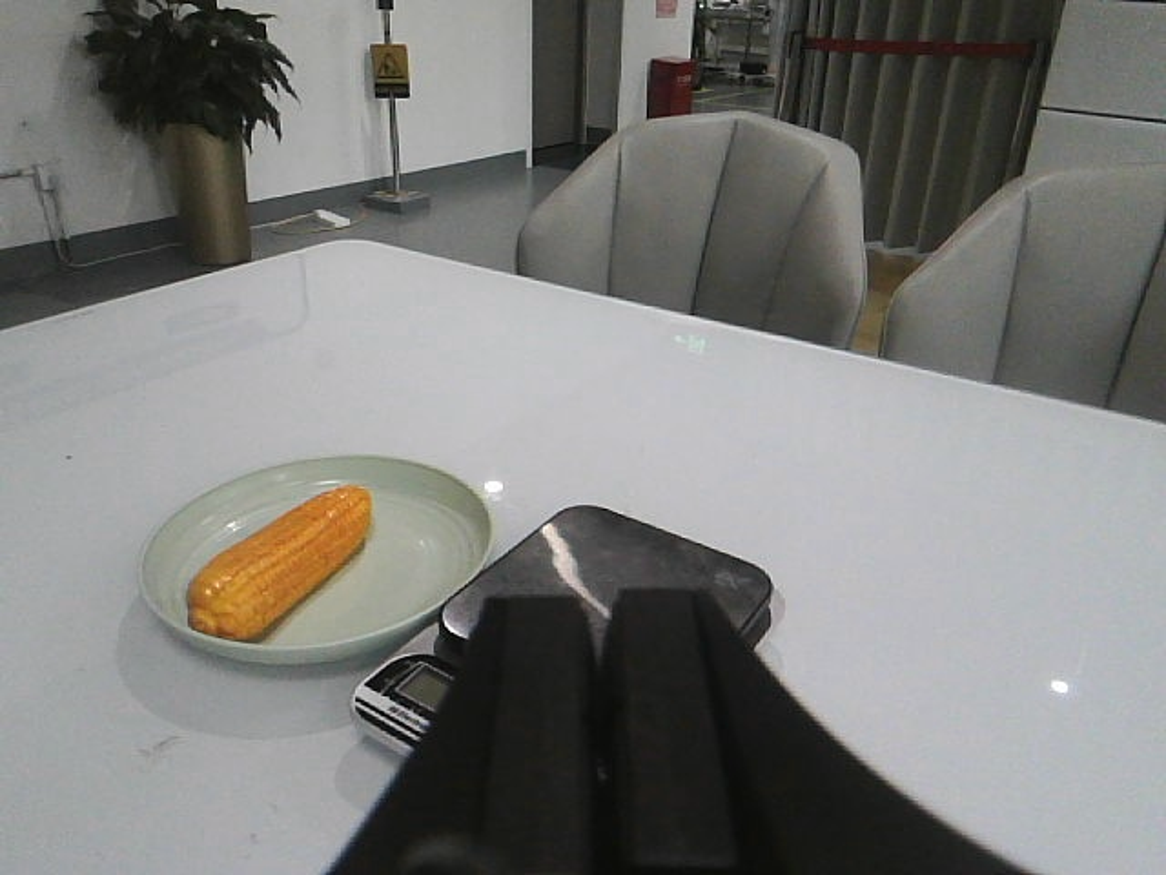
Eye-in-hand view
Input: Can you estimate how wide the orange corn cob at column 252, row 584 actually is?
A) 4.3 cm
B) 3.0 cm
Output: A) 4.3 cm
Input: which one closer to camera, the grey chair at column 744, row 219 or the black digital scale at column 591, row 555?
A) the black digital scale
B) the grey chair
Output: A) the black digital scale
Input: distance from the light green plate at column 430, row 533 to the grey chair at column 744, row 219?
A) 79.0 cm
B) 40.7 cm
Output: A) 79.0 cm
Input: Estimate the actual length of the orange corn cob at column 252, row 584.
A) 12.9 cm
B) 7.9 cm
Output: A) 12.9 cm
